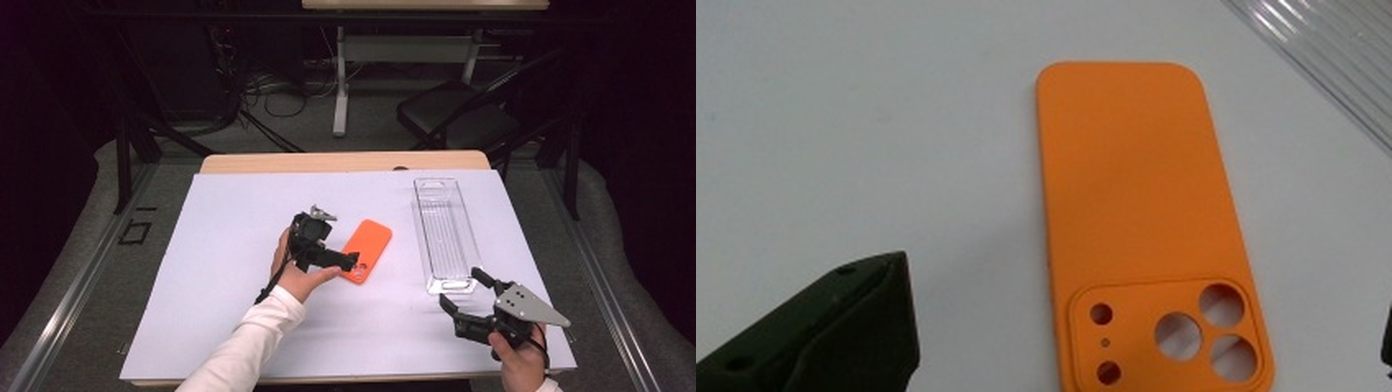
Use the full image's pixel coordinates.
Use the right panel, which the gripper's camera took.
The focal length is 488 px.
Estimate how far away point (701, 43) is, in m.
0.20
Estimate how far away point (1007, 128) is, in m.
0.21
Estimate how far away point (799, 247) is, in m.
0.17
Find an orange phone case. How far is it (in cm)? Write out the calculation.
Pixel: (1149, 224)
Edge pixels: (1048, 248), (1237, 227)
Apparent size = sqrt((1237 - 1048)**2 + (248 - 227)**2) = 190 px
Physical size ~ 7.4 cm
Depth = focal length * physical size / apparent size = 488 * 7.4 / 190 = 19.0 cm
